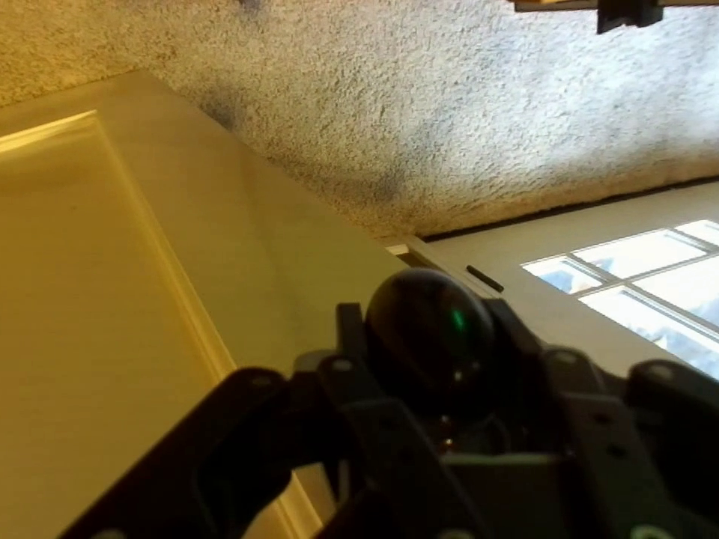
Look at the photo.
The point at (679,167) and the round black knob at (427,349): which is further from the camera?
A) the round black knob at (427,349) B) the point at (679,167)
B
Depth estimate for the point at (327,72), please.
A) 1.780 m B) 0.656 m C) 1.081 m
C
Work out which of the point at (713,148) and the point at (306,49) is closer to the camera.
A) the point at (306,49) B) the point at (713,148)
A
